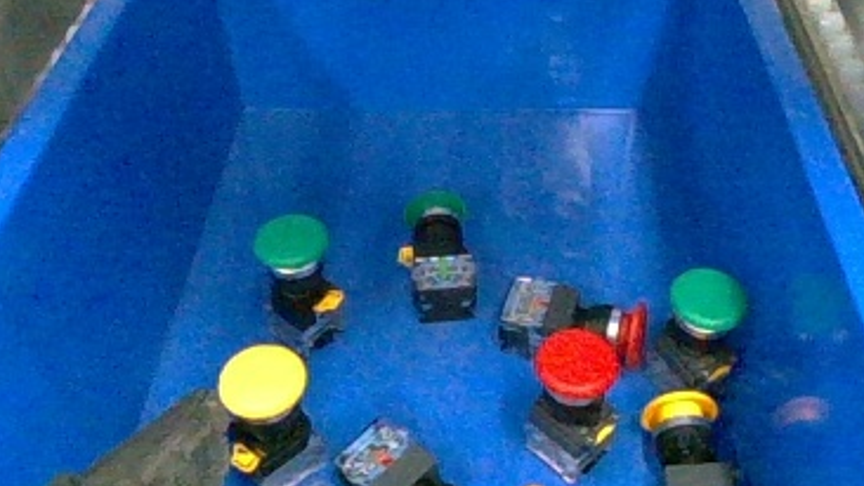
### If I poke the yellow button at [265, 381] on its left side, will it slide toward the centre of the photo?
yes

### Suppose this picture is shown in a mirrored, selfie-style preview. Does the red button at [574, 359] appear on the left or right side of the yellow button at [265, 381]?
left

